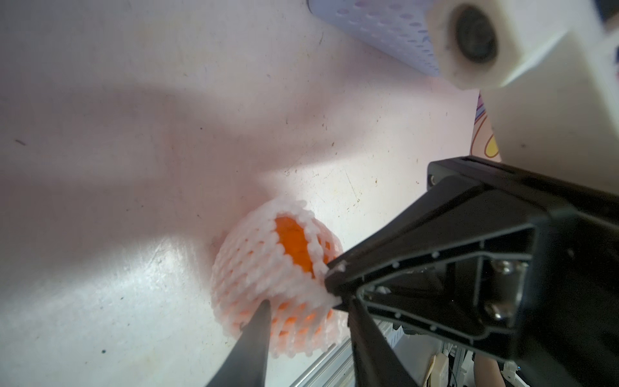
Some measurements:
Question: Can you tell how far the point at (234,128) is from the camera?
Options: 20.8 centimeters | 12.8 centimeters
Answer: 12.8 centimeters

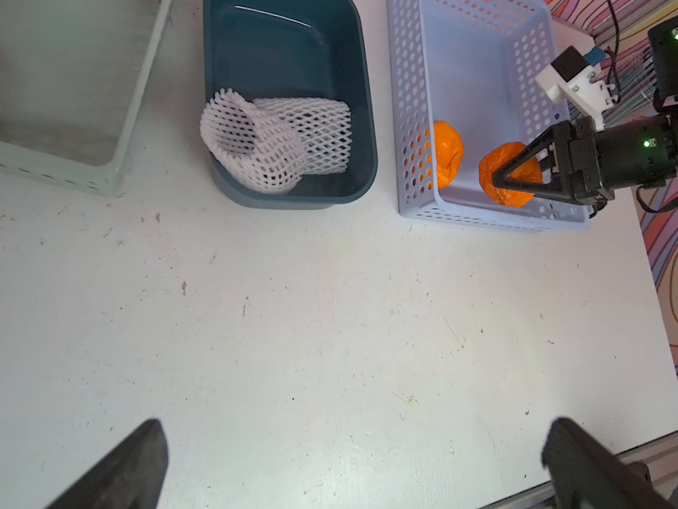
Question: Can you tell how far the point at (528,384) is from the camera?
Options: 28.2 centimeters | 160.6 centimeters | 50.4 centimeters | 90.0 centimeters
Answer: 50.4 centimeters

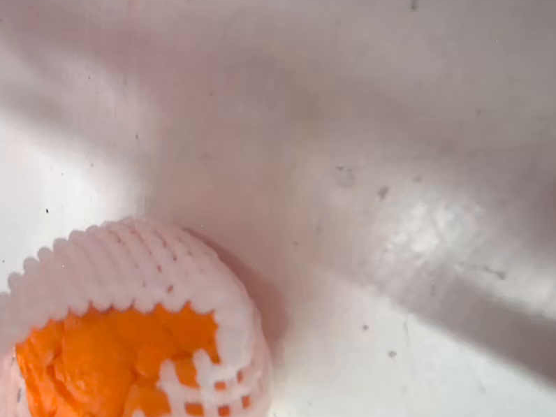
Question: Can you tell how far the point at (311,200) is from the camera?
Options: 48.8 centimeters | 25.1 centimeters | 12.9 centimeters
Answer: 12.9 centimeters

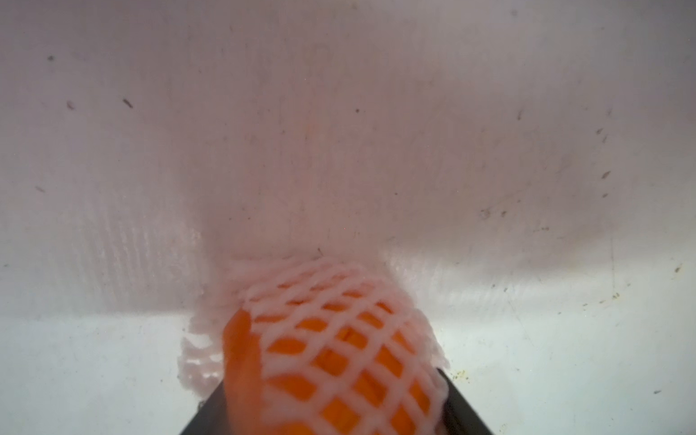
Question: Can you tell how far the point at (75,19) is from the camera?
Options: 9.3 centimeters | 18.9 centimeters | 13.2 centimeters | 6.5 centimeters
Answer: 6.5 centimeters

